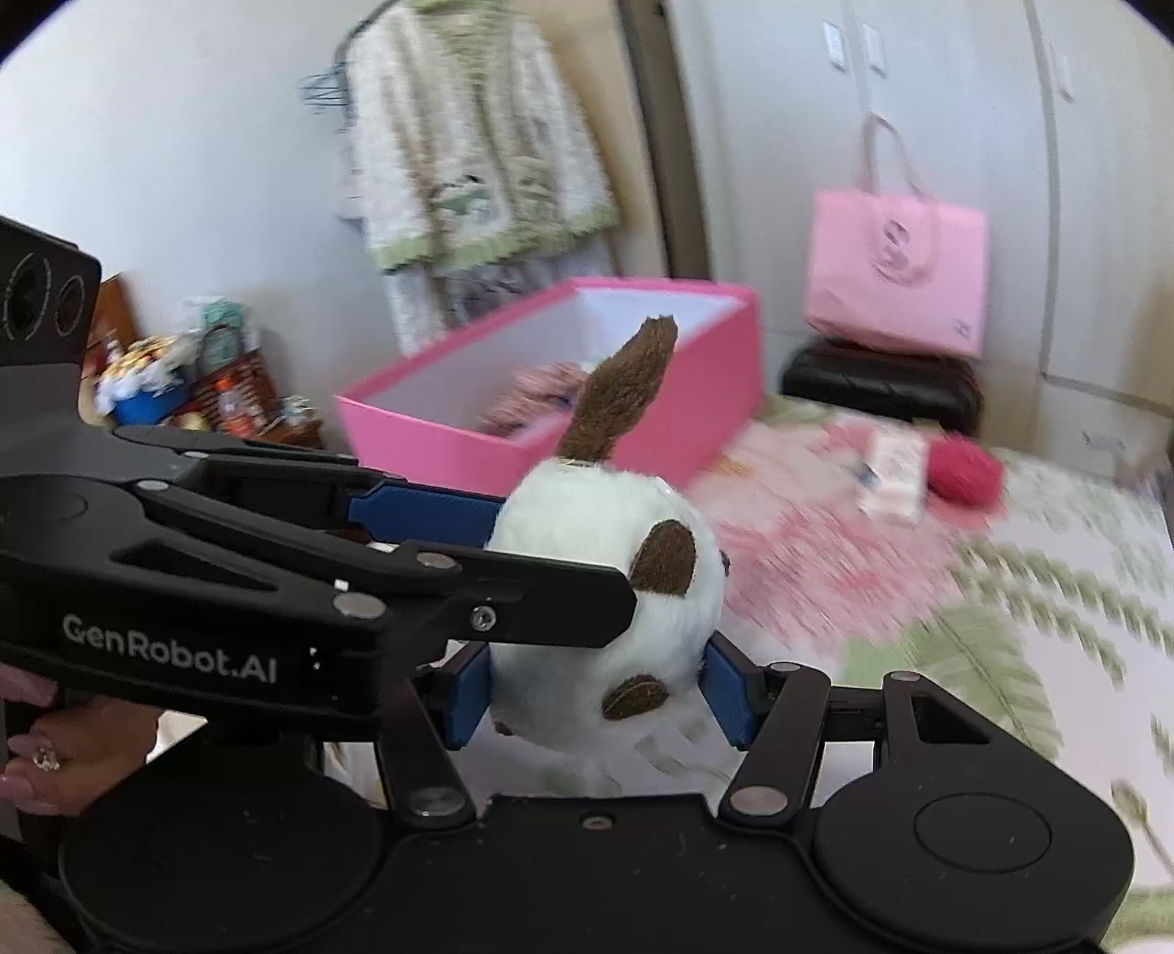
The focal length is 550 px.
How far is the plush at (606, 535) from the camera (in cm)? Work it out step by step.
Real span ≈ 5.7 cm
Edges: (491, 538), (711, 533)
Span in pixels = sqrt((711 - 491)^2 + (538 - 533)^2) = 220 px
Depth = focal length * real span / span in pixels = 550 * 5.7 / 220 = 14.2 cm
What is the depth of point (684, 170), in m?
1.076
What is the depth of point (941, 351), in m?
0.732
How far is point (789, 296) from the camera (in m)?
0.990
